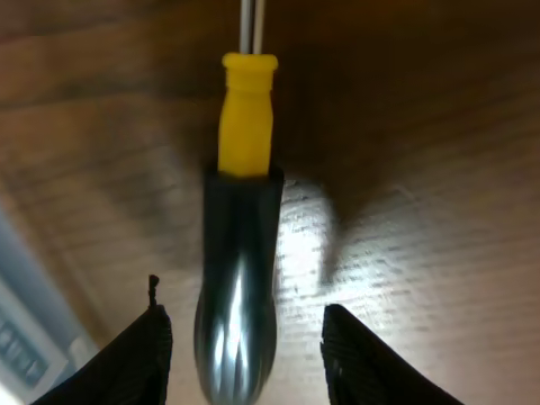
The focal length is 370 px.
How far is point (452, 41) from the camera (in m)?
0.071
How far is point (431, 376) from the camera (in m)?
0.113
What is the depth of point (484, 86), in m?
0.074
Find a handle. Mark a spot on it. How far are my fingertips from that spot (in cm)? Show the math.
Where the fingertips would meet: pixel (244, 335), depth ≈ 9.5 cm
Handle: pixel (243, 354), depth ≈ 8.6 cm
Ahead = object depth - fingertip depth = 8.6 - 9.5 = -0.9 cm
Right of the fingertips ≈ 0.0 cm
Down from the fingertips ≈ 0.1 cm
Straight-line distance = √(ahead² + right² + down²) = √((-0.9)² + 0.0² + 0.1²) = 0.9 cm
